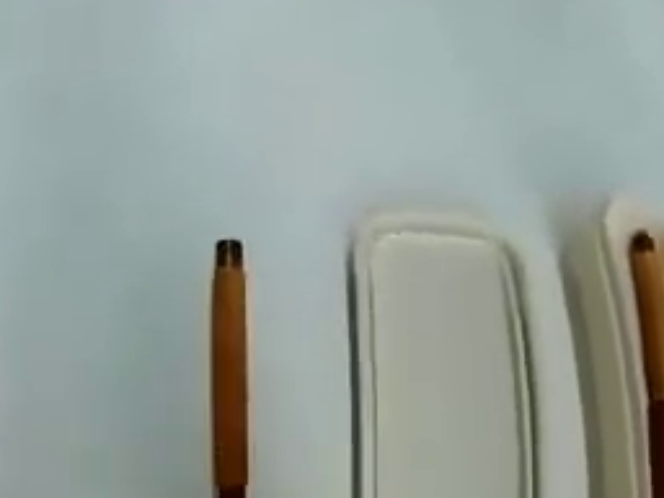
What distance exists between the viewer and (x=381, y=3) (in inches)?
8.57

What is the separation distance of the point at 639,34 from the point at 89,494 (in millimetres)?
353

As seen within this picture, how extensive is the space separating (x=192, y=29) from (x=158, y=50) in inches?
0.64

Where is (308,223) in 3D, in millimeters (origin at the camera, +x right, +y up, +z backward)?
(-7, 8, -161)

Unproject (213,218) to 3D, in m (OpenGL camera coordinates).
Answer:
(-0.034, 0.009, -0.155)

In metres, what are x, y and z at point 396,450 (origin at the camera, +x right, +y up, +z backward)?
(0.018, -0.052, -0.137)

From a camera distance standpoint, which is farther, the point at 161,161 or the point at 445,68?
the point at 445,68

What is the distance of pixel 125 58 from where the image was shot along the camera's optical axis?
177mm

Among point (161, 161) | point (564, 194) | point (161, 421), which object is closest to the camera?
point (161, 421)

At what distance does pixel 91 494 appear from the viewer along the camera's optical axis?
115 millimetres

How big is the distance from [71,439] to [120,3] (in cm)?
16.4

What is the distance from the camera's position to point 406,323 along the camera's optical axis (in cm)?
15.3

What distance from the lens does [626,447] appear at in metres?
0.143

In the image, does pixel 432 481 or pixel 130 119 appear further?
pixel 130 119

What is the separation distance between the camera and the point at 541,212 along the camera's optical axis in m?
0.186

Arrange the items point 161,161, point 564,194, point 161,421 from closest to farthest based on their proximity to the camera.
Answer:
point 161,421
point 161,161
point 564,194

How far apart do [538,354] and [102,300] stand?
0.425 feet

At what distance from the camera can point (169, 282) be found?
0.471 feet

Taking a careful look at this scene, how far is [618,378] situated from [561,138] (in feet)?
0.326

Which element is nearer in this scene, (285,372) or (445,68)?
(285,372)

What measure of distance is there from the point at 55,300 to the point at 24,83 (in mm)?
86

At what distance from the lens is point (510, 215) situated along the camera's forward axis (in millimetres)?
181

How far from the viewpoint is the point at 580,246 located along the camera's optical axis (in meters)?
0.181
